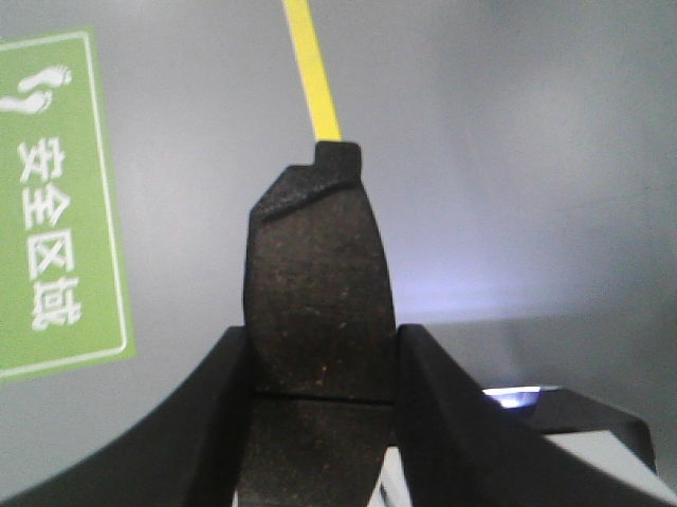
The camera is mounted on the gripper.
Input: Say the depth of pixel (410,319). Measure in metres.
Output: 1.091
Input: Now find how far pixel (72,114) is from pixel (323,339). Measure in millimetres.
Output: 1235
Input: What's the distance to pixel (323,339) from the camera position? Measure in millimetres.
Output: 119
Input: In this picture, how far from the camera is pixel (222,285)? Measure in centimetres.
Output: 108.8
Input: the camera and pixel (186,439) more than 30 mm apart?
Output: Yes
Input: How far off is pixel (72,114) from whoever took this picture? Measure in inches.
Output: 46.3
